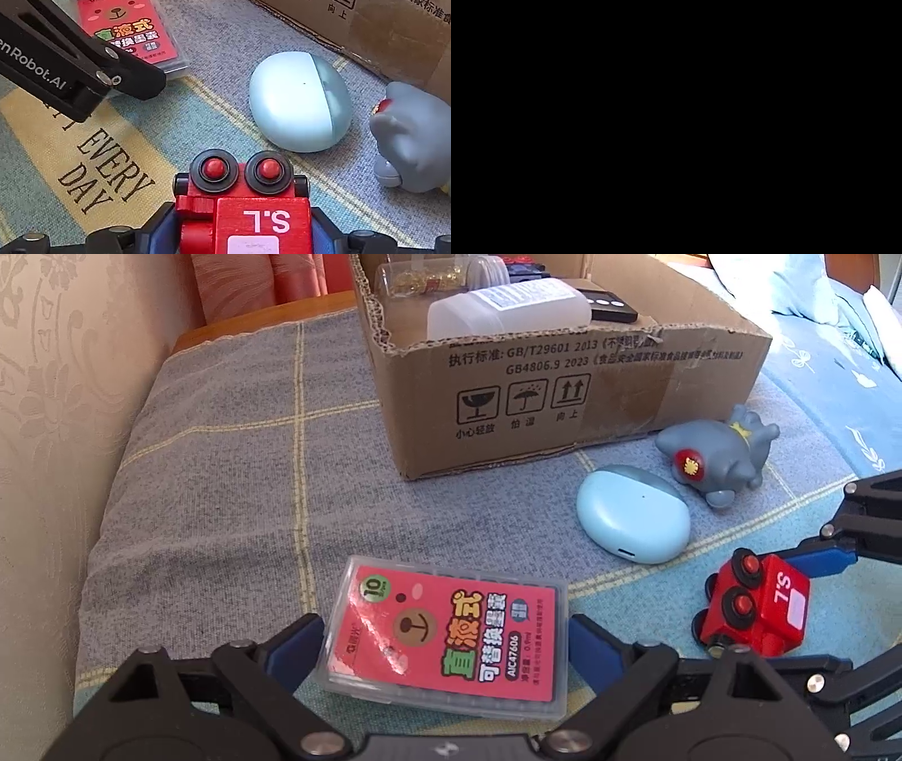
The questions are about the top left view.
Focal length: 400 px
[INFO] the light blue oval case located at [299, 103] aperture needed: 5.2 centimeters
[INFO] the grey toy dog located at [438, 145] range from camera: 15.8 centimeters
